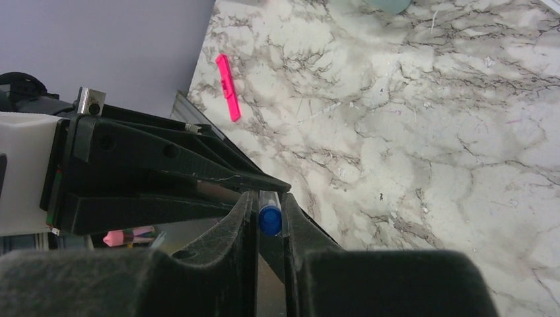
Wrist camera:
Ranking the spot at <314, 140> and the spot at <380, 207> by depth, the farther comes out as the spot at <314, 140>.
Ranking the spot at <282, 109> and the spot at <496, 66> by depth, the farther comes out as the spot at <282, 109>.
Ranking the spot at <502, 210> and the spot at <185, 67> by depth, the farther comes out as the spot at <185, 67>.
